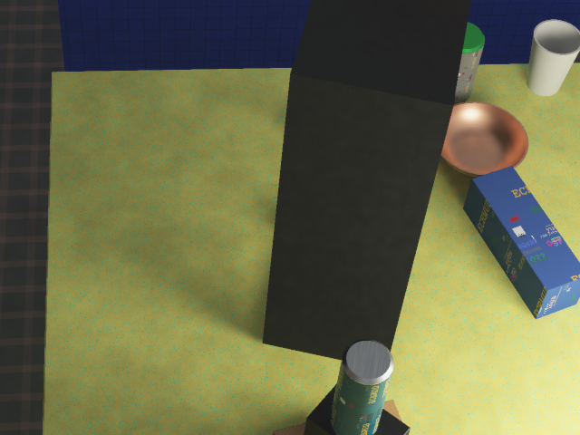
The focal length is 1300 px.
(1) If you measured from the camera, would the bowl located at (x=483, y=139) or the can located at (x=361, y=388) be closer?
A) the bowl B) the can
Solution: B
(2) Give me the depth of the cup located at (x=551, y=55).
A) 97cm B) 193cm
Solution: B
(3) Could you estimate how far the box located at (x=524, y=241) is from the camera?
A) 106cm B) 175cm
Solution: B
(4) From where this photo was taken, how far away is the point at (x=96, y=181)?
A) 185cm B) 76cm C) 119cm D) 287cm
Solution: A
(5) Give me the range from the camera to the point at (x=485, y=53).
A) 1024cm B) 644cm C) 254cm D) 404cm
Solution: C
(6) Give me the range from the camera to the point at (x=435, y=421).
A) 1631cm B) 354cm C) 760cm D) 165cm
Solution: D
